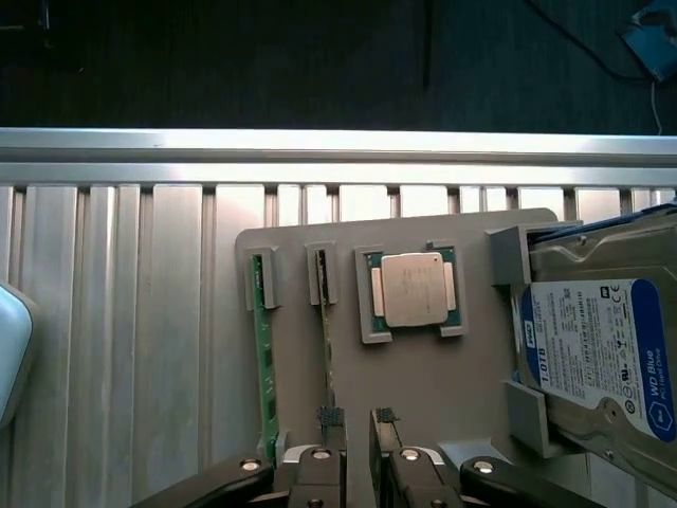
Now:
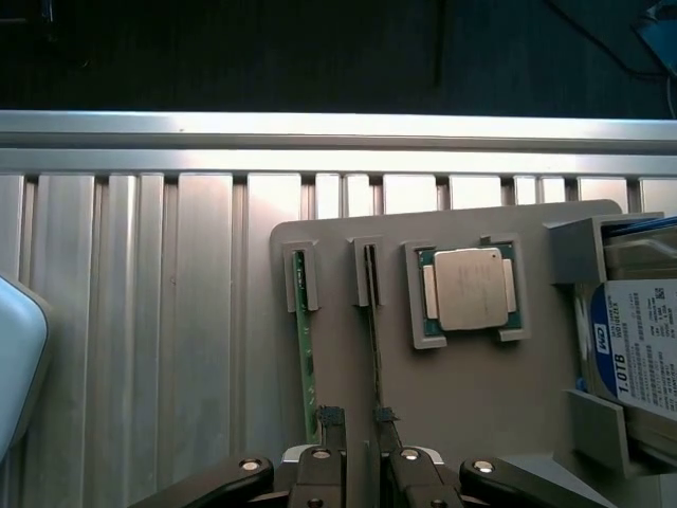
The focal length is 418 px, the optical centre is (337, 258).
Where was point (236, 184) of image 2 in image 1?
[206, 194]
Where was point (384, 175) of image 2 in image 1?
[340, 185]
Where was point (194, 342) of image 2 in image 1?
[166, 337]
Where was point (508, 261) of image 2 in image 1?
[448, 264]
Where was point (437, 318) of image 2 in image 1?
[383, 315]
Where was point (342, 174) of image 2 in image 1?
[302, 185]
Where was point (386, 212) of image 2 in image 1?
[341, 219]
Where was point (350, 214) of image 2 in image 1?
[309, 221]
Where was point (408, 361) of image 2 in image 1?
[358, 354]
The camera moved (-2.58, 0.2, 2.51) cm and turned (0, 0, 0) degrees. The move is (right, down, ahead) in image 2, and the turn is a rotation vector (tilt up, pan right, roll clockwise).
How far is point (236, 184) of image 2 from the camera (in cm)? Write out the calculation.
Same point in image 1: (206, 194)
Lens distortion: small
Without the rotation = (206, 194) rotated by (0, 0, 0) degrees = (206, 194)
Parallax in x = 206 - 236 = -30 px
Pixels from centre = 206 - 337 = -131 px
Depth = (focal length * move right - pixels from centre * move ahead) / parallax = (418 * (-2.58) - (-131) * 2.51) / (-30) = (-1078.44 - (-328.81)) / (-30) = -749.63 / (-30) = 25.0 cm
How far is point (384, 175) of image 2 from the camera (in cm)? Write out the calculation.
Same point in image 1: (340, 185)
Lens distortion: small
Without the rotation = (340, 185) rotated by (0, 0, 0) degrees = (340, 185)
Parallax in x = 340 - 384 = -44 px
Pixels from centre = 340 - 337 = 3 px
Depth = (focal length * move right - pixels from centre * move ahead) / parallax = (418 * (-2.58) - 3 * 2.51) / (-44) = (-1078.44 - 7.53) / (-44) = -1085.97 / (-44) = 24.7 cm
